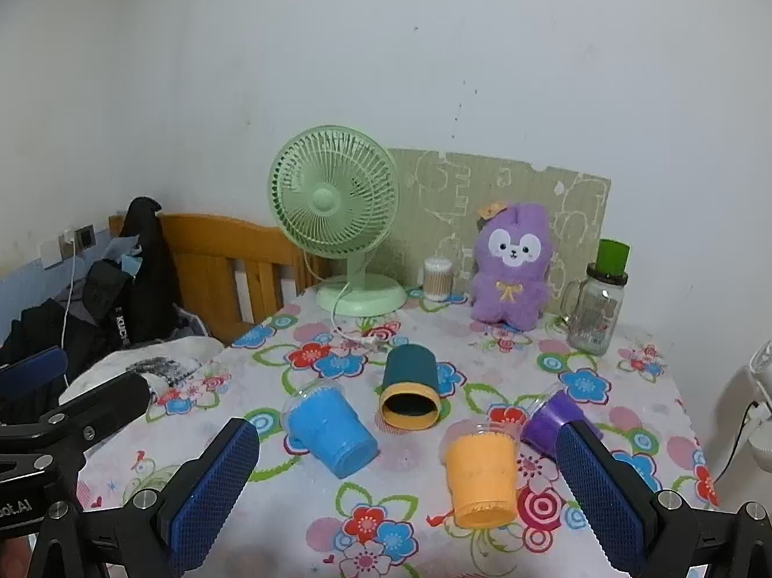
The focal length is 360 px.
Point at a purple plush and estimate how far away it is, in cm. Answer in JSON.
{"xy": [514, 243], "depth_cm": 58.7}
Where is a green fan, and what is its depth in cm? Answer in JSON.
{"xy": [333, 180], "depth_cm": 49.1}
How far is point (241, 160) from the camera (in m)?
0.76
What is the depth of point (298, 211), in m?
0.53
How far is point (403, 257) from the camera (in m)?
0.74
